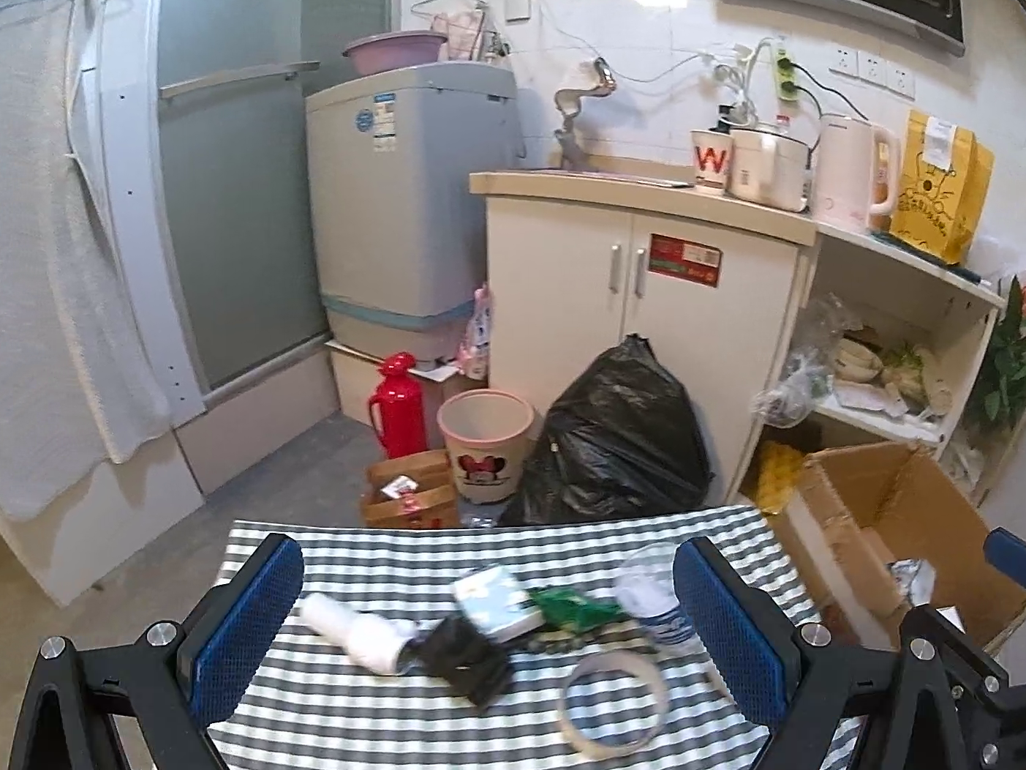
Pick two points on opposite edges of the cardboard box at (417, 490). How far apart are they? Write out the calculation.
Actual size ≈ 17.7 cm
Endpoints: (368, 493), (455, 489)
Apparent size = √((455 − 368)² + (493 − 489)²) = 87 px
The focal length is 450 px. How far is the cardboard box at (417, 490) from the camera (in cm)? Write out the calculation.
Distance = focal length × actual size ÷ apparent size = 450 × 17.7 ÷ 87 = 91.6 cm
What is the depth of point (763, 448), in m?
1.07
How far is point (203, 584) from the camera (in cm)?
91.7
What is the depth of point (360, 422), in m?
1.50
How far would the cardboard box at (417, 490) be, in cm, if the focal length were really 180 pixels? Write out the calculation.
Distance = focal length × actual size ÷ apparent size = 180 × 17.7 ÷ 87 = 36.6 cm
